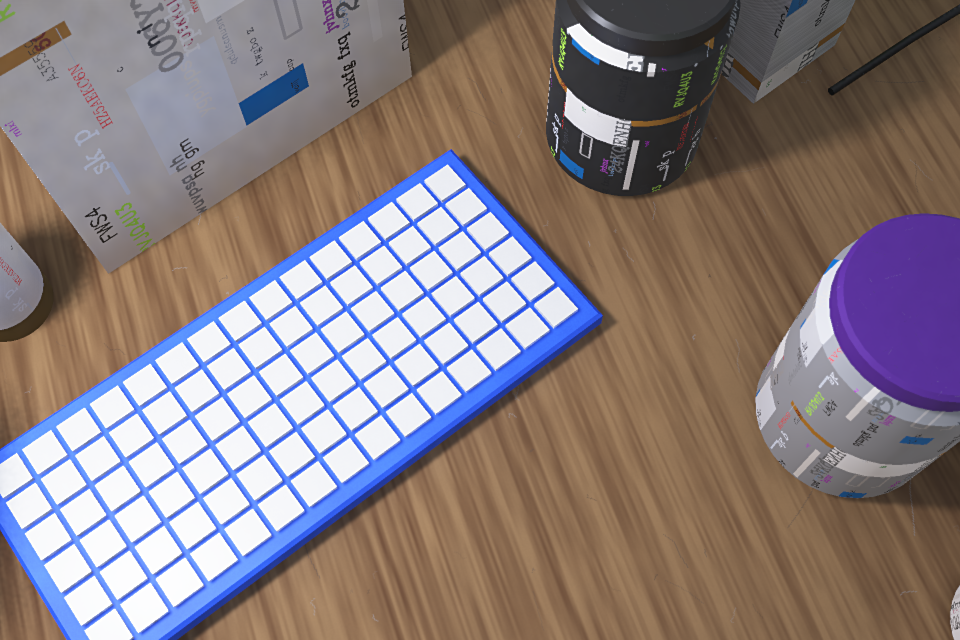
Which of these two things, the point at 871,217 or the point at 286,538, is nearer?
the point at 286,538

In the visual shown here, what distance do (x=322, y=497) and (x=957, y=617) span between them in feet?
0.986

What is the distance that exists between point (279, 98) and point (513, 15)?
16.7 cm

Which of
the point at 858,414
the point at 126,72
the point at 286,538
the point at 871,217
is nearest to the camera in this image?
the point at 858,414

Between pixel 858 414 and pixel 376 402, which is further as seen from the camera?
pixel 376 402

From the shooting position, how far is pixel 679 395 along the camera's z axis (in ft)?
1.835

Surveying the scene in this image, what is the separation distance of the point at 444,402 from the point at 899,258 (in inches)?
8.81

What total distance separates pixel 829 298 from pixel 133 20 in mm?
315

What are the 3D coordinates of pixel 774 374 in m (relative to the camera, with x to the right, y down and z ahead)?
(0.139, 0.026, 0.514)

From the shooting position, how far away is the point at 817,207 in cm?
60.3

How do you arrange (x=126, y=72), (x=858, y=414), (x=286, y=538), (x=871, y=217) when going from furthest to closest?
(x=871, y=217) → (x=286, y=538) → (x=126, y=72) → (x=858, y=414)

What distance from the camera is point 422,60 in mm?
646

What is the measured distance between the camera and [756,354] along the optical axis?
568 mm

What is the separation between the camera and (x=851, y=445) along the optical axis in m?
0.471

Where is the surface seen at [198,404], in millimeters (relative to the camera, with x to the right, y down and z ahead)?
(-141, 42, 542)

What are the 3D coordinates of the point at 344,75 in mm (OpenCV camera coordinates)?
(-74, -134, 596)

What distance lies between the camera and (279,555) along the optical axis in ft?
1.692

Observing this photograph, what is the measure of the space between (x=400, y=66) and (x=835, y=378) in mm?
314

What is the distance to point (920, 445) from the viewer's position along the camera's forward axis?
0.451 m

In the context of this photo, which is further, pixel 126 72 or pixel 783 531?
pixel 783 531

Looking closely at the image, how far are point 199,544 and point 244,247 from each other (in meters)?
0.167

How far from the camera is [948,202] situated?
0.603 m

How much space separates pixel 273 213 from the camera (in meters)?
0.605
